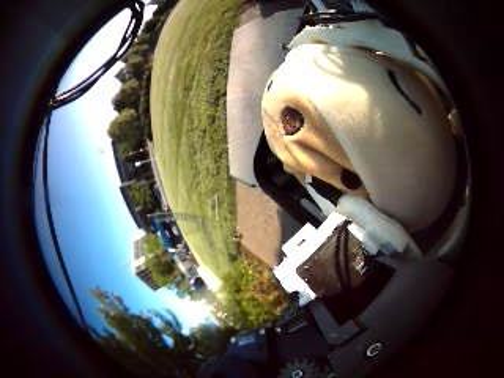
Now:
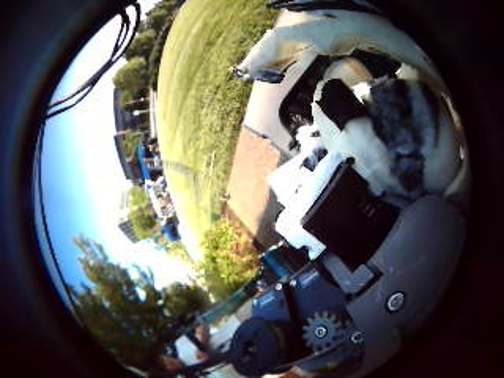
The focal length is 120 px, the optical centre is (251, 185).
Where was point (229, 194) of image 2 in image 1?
[240, 233]
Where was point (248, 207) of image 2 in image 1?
[262, 244]
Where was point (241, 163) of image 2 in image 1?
[245, 201]
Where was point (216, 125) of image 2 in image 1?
[212, 168]
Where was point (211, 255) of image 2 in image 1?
[235, 299]
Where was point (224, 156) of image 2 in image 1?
[226, 198]
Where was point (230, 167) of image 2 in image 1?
[235, 208]
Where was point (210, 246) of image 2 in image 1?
[232, 290]
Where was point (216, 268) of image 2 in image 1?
[243, 311]
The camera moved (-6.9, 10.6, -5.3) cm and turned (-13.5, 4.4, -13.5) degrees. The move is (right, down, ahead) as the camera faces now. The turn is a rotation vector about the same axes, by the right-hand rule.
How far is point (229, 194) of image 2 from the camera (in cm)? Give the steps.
In image 1: (240, 233)
Lens distortion: small
Corrected for the turn = (240, 233) rotated by (13.5, -4.4, 13.5) degrees = (224, 198)
Shift in x = 224 - 229 = -5 px, too small to triangulate
Depth ≈ 199.2 cm
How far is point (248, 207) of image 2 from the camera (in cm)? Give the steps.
In image 1: (262, 244)
Lens distortion: small
Corrected for the turn = (262, 244) rotated by (13.5, -4.4, 13.5) degrees = (243, 212)
Shift in x = 243 - 248 = -5 px, too small to triangulate
Depth ≈ 171.5 cm
